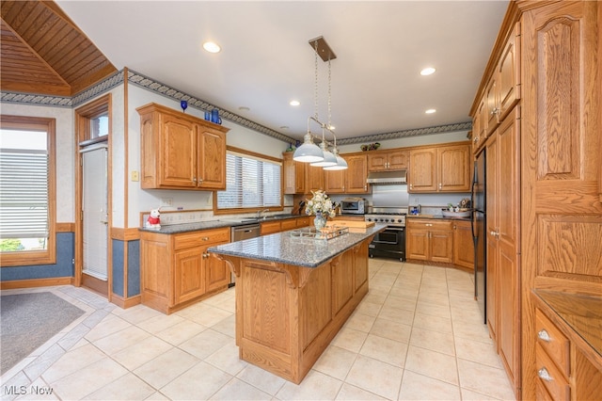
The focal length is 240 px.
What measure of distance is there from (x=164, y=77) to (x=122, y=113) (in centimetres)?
65

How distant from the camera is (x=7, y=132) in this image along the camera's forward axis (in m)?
3.42

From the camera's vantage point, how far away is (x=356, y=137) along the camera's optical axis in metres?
5.82

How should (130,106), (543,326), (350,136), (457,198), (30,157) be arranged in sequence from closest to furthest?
(543,326), (130,106), (30,157), (457,198), (350,136)

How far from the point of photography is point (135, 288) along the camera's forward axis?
294cm

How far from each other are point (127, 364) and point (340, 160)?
273 centimetres

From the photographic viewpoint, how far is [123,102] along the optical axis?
287cm

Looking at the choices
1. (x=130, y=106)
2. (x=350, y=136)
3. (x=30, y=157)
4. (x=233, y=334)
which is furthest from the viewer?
(x=350, y=136)

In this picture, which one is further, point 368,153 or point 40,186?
point 368,153

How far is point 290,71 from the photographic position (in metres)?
2.81

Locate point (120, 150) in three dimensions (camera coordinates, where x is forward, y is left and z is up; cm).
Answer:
(291, 216, 60)

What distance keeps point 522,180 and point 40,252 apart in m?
5.51

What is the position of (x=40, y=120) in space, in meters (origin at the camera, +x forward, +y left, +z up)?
(3.47, 3.73, 1.15)

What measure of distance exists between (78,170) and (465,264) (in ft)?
20.7

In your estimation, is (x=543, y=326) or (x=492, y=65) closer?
(x=543, y=326)

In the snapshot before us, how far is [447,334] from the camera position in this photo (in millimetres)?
2303

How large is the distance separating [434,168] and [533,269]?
3.89 metres

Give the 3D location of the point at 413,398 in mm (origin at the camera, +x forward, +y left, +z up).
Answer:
(1561, -723, -1274)

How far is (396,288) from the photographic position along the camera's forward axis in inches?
136

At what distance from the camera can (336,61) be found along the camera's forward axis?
262 cm

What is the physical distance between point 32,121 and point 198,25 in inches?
128

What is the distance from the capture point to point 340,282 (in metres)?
2.41

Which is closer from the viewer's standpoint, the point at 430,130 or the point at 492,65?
the point at 492,65
